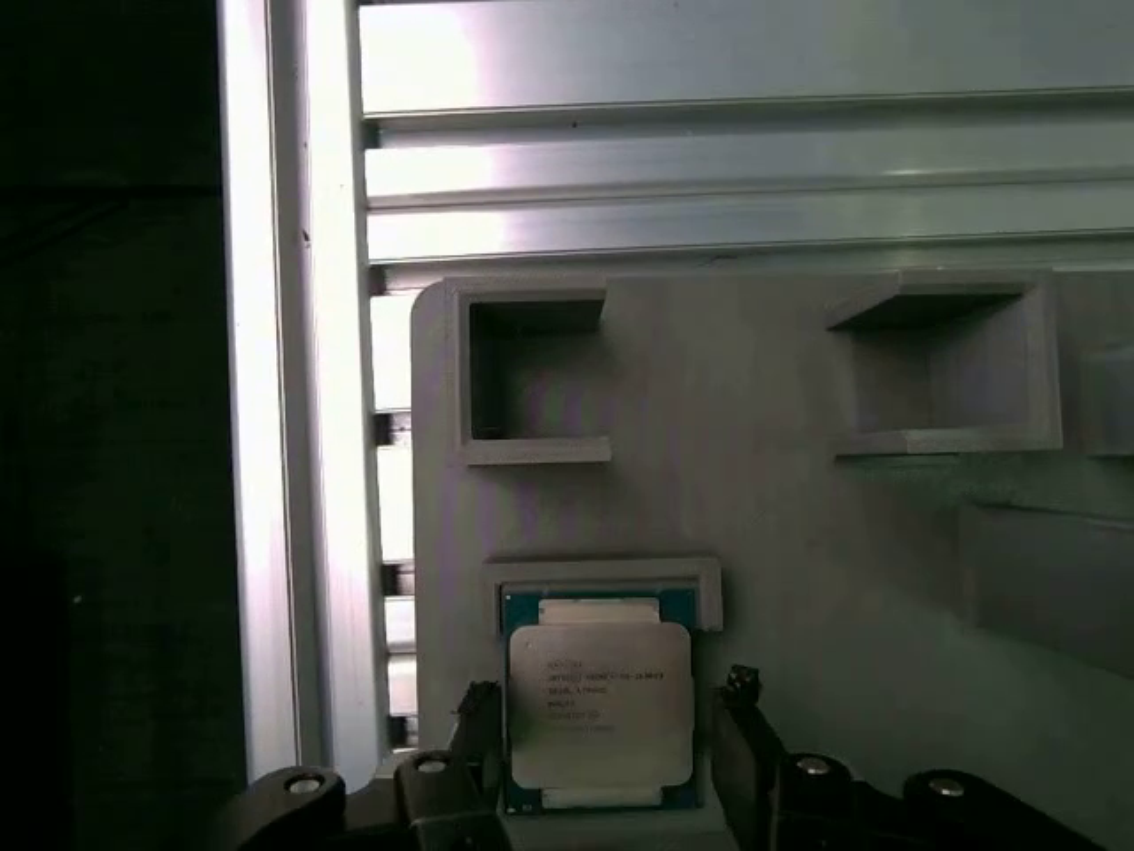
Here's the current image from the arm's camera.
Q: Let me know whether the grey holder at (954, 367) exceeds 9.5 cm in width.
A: nope
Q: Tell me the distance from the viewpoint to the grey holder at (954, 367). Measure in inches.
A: I'd estimate 6.8 in.
